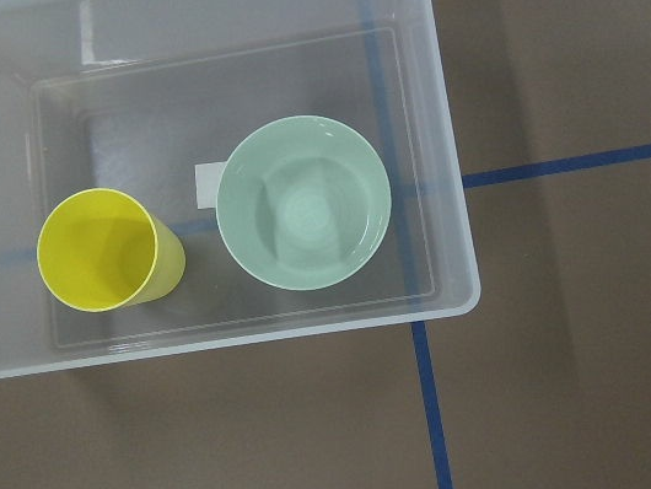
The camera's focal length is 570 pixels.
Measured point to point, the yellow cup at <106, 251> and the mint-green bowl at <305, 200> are 0.151 metres apart.
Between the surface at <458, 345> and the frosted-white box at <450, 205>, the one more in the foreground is the frosted-white box at <450, 205>.
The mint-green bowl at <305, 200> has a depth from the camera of 0.432 metres.
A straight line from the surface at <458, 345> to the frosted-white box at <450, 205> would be 0.119 metres long.
